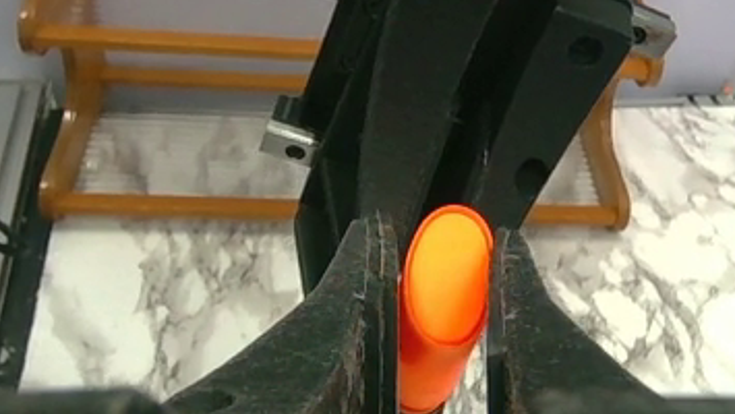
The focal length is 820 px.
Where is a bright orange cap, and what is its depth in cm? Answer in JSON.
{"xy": [446, 272], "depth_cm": 12.8}
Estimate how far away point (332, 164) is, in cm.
20.2
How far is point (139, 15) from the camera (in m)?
0.744
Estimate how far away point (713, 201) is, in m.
0.738
